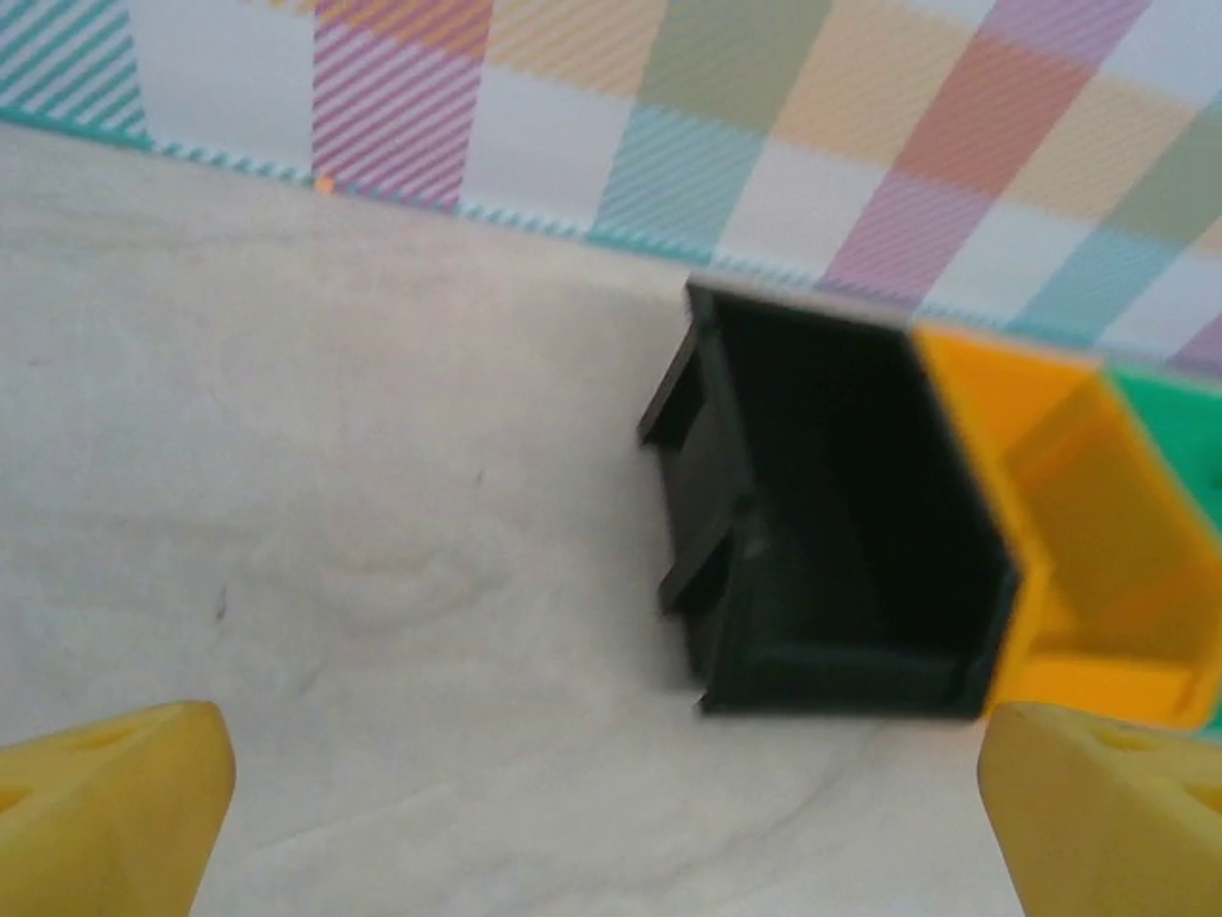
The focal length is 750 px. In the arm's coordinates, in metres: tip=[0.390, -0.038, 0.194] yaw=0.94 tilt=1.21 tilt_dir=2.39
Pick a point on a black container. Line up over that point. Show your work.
Black container: at (842, 577)
Going straight down, the gripper lands: below the picture
Error right in the picture ≈ 0.172 m
Error up in the picture ≈ 0.161 m
Picture right, in the arm's axes = (cos(yaw), sin(yaw)) = (cos(0.94), sin(0.94)) = (0.590, 0.808)
Picture up, in the arm's axes = (-sin(yaw), cos(yaw)) = (-0.808, 0.590)
Move = error right · picture right + error up · picture up = 0.172 · (0.590, 0.808) + 0.161 · (-0.808, 0.590) = (-0.029, 0.234) m
New position = tip + move = (0.390, -0.038) + (-0.029, 0.234) = (0.361, 0.196) m
Distance to move = √((-0.029)² + 0.234²) = 0.236 m
Lined up before the move (within 0.02 m)? 0.236 ≥ 0.02, so no
